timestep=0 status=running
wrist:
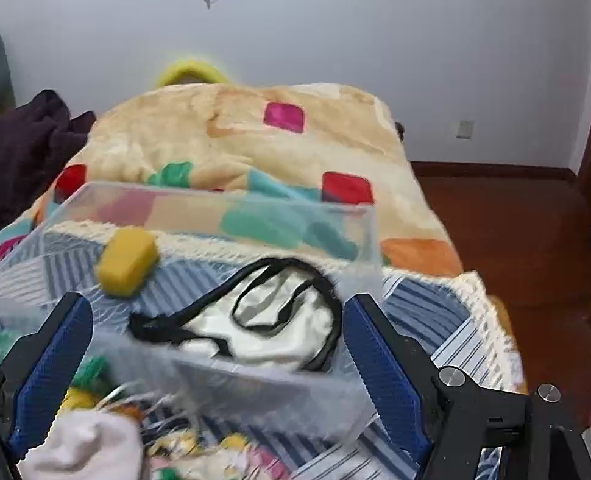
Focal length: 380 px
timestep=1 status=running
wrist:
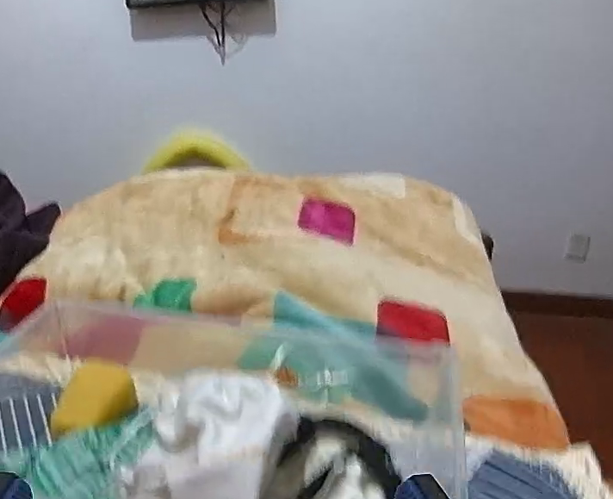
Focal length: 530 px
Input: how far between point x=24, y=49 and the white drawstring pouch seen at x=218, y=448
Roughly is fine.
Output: ~1607 mm.
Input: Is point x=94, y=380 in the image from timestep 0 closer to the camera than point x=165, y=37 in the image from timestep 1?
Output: Yes.
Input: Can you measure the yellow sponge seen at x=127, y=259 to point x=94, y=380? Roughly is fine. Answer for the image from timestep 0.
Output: ~130 mm.
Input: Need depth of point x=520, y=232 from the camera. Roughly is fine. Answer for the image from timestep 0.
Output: ~1454 mm.
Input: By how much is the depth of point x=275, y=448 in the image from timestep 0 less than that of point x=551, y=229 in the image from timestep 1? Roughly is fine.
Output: 1443 mm.
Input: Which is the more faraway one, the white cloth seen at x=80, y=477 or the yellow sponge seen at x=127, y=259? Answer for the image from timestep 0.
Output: The yellow sponge.
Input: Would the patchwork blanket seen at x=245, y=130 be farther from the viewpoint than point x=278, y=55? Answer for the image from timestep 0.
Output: No.
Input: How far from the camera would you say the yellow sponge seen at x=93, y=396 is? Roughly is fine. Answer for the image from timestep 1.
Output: ~288 mm.
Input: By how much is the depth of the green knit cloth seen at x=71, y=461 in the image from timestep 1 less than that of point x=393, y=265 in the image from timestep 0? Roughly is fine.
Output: 235 mm.
